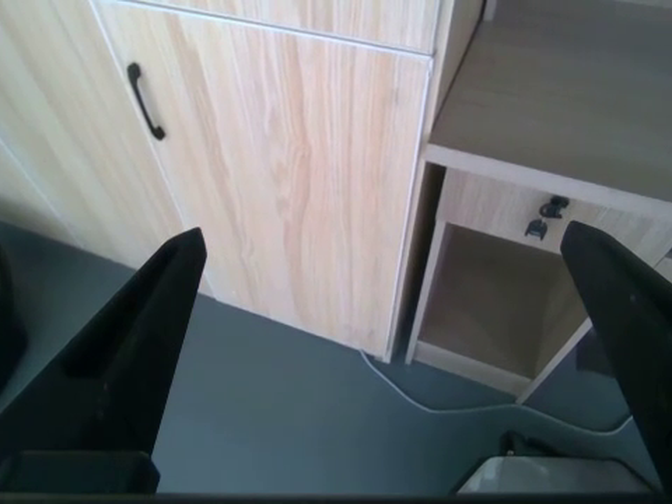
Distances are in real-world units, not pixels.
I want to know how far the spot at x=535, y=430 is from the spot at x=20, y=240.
About 1605 millimeters
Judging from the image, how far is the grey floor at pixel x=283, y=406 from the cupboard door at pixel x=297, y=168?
About 658 millimeters
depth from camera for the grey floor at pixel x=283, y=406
About 1116 millimeters
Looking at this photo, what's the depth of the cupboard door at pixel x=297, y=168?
About 697 millimeters
